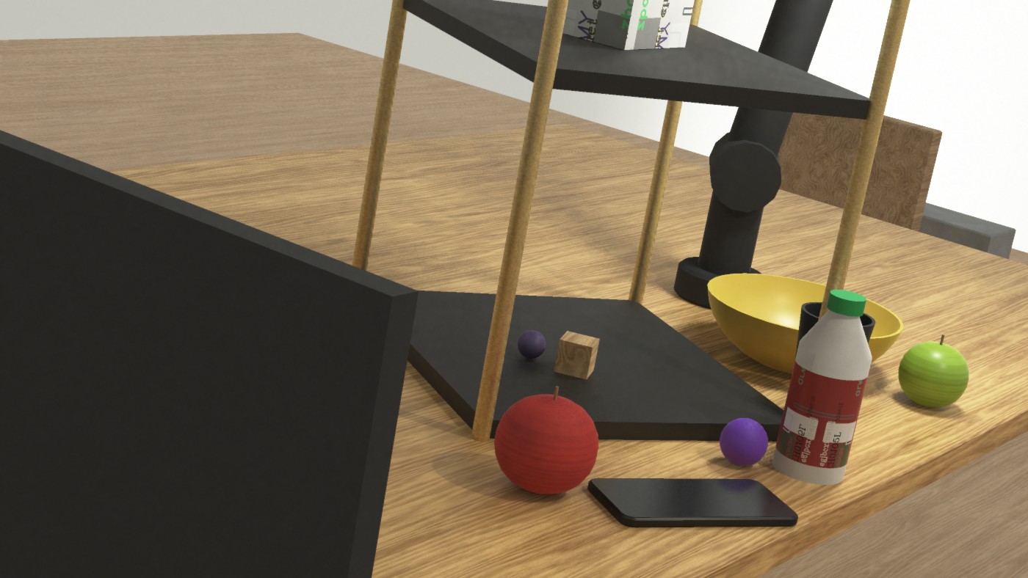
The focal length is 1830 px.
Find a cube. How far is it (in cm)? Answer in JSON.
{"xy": [576, 355], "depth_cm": 160.7}
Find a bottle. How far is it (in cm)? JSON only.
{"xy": [825, 394], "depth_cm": 148.2}
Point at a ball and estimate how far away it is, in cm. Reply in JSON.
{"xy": [744, 441], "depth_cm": 149.2}
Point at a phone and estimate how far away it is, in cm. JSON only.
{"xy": [691, 502], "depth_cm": 139.5}
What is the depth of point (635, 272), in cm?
187.0
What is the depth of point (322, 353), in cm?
90.1
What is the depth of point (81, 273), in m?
0.996
